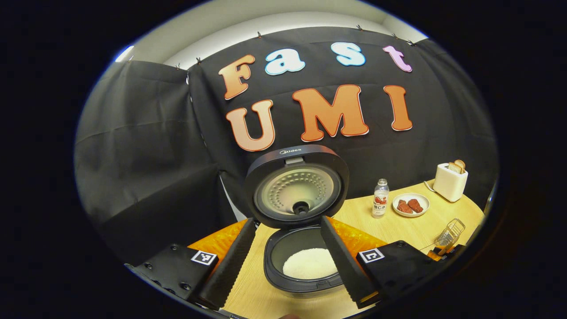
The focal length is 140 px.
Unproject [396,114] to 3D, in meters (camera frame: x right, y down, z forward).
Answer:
(0.579, -0.271, 0.522)

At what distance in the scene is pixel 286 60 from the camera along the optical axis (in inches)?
24.71

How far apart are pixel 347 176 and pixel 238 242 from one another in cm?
25.7

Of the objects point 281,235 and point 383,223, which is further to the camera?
point 383,223

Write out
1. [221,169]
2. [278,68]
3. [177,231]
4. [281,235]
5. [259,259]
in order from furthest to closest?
[221,169] → [278,68] → [177,231] → [259,259] → [281,235]

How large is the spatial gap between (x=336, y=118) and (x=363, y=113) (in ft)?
0.482

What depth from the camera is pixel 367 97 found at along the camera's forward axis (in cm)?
55.3

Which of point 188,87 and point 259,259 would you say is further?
point 188,87

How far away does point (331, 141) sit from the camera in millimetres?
678

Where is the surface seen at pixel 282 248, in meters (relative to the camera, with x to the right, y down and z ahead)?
(-0.005, 0.272, 0.315)

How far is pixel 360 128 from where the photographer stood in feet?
2.008

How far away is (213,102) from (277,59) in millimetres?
548

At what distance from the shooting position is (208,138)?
2.877 feet

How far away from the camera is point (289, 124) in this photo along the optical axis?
2.372 feet

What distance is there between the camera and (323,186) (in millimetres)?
314

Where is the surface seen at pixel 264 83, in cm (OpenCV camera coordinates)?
(-11.4, -50.2, 69.9)

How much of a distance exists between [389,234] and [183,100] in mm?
1425

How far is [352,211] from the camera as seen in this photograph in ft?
1.947

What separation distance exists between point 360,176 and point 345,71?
2.124 ft

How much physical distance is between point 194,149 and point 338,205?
0.887 meters

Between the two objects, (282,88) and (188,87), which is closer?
(282,88)

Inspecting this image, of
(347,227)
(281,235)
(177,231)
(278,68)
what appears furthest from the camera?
(278,68)

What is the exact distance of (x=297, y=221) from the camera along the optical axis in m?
0.364
